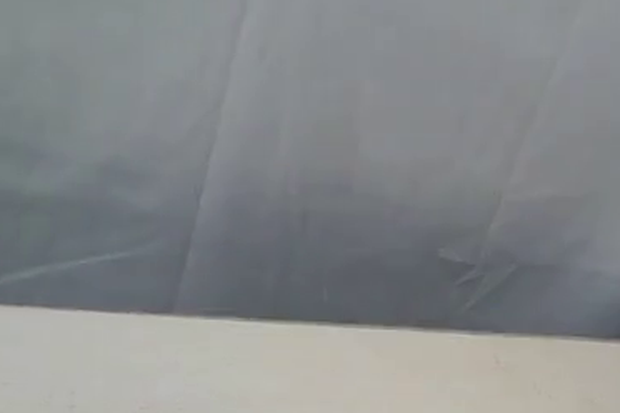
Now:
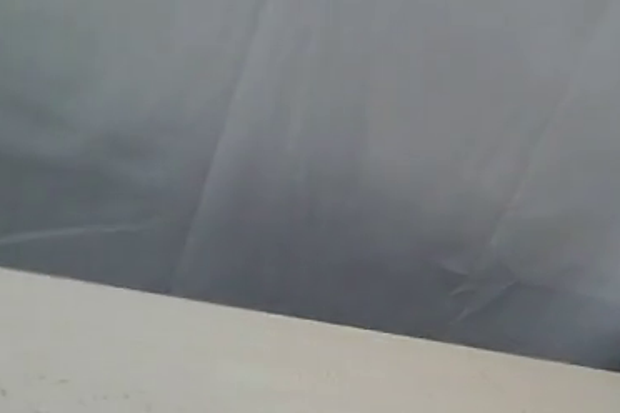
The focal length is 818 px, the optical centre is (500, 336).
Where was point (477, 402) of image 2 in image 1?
[489, 384]
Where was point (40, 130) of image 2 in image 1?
[25, 166]
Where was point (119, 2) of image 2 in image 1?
[84, 28]
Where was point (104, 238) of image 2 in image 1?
[102, 267]
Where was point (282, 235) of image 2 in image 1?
[278, 243]
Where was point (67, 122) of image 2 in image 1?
[50, 154]
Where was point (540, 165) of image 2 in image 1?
[528, 142]
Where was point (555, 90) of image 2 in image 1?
[533, 64]
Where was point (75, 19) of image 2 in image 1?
[44, 50]
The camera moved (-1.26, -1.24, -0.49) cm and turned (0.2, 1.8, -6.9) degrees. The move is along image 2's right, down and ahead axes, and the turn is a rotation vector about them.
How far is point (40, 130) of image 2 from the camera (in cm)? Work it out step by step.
In image 1: (25, 166)
Lens distortion: too large to triangulate
Estimated depth ~ 51.9 cm
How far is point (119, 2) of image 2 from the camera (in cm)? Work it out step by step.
In image 1: (84, 28)
Lens distortion: too large to triangulate
Estimated depth ~ 49.5 cm
